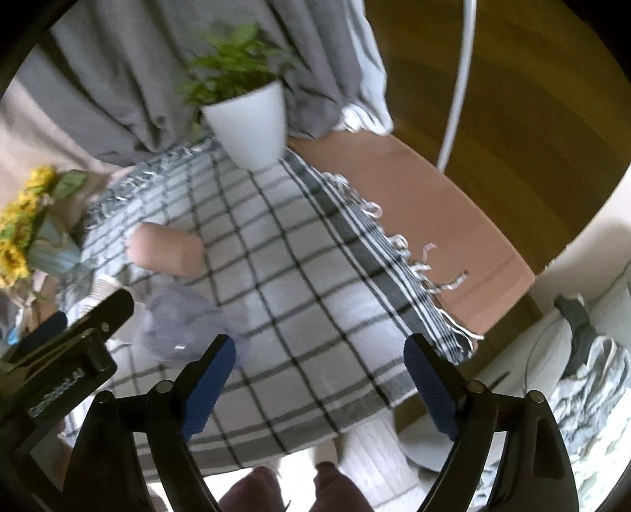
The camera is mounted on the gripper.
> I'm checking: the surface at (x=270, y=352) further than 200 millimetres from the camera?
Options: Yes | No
Yes
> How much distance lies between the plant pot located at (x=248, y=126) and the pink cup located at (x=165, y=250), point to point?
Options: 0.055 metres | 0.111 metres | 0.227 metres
0.227 metres
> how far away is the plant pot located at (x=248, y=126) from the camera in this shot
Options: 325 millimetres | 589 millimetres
325 millimetres
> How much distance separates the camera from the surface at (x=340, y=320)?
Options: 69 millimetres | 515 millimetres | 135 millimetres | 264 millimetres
264 millimetres
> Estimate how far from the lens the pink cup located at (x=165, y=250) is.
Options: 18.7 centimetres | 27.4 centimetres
27.4 centimetres
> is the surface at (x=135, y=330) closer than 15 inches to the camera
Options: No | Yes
Yes
